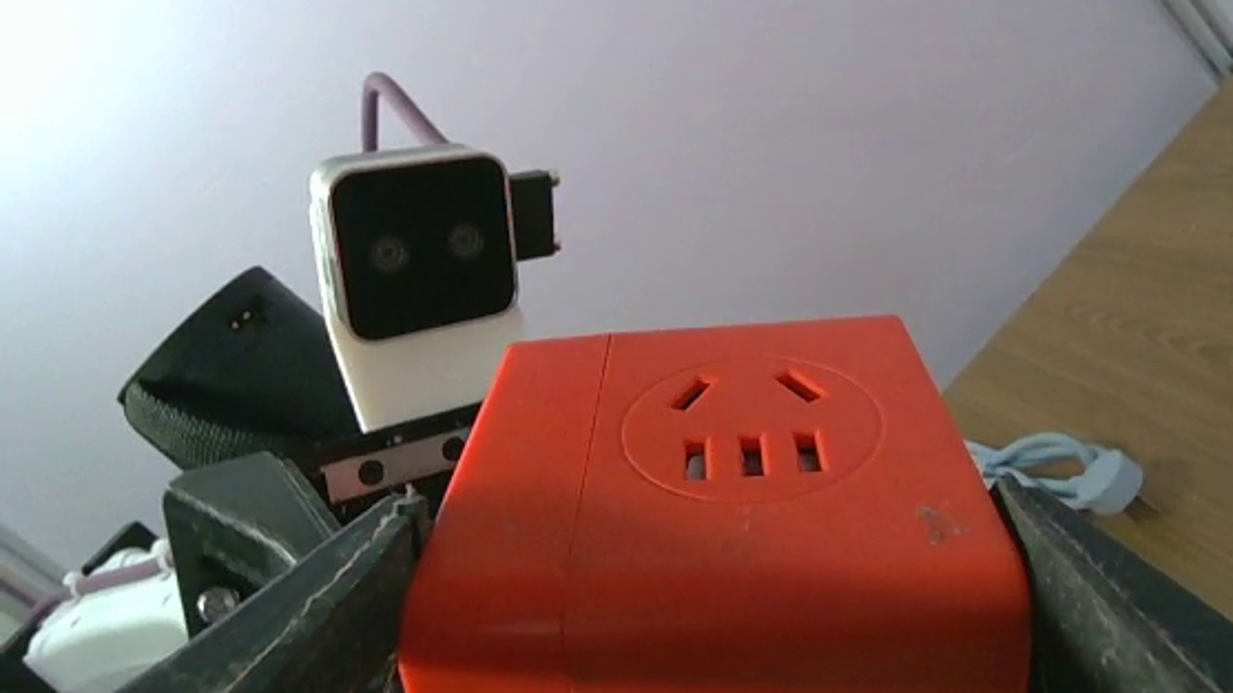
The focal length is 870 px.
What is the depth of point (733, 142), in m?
0.730
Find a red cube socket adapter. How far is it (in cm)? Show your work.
Pixel: (720, 547)
Endpoints: (430, 543), (1012, 543)
Apparent span = 1012 − 430 = 582 px
Actual span ≈ 5.2 cm
Distance = focal length × actual span ÷ apparent span = 870 × 5.2 ÷ 582 = 7.8 cm
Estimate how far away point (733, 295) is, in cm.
74.5
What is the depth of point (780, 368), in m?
0.104
